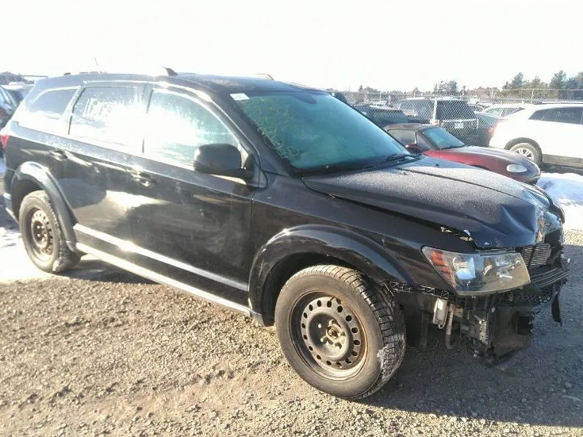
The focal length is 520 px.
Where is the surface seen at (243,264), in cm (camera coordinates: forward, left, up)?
(345, 31, -30)

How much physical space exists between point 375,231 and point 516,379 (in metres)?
1.49

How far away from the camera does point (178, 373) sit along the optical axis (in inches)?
132

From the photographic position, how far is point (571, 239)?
265 inches

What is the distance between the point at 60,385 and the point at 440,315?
2292 millimetres

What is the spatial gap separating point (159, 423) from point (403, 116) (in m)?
11.9

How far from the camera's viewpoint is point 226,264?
3526 millimetres

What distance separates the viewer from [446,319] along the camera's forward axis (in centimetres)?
280

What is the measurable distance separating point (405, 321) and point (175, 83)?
236 centimetres

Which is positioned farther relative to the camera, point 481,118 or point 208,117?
point 481,118

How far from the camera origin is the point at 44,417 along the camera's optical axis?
2.88 metres

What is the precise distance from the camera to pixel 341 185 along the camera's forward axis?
10.4 feet

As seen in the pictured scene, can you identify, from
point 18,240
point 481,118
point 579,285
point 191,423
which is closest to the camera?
point 191,423

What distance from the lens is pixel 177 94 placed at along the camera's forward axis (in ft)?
12.6

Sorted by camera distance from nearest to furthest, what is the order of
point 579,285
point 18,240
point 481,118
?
point 579,285, point 18,240, point 481,118

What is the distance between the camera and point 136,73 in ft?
13.9

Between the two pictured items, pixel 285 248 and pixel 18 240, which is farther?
pixel 18 240

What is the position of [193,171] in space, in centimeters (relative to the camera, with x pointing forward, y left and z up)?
(361, 68, 32)

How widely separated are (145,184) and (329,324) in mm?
1728

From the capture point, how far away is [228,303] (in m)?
3.60

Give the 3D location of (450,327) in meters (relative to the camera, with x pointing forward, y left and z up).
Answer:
(2.82, -0.86, -0.59)

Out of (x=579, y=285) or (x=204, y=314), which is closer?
(x=204, y=314)

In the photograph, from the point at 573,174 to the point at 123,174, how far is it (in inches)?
435
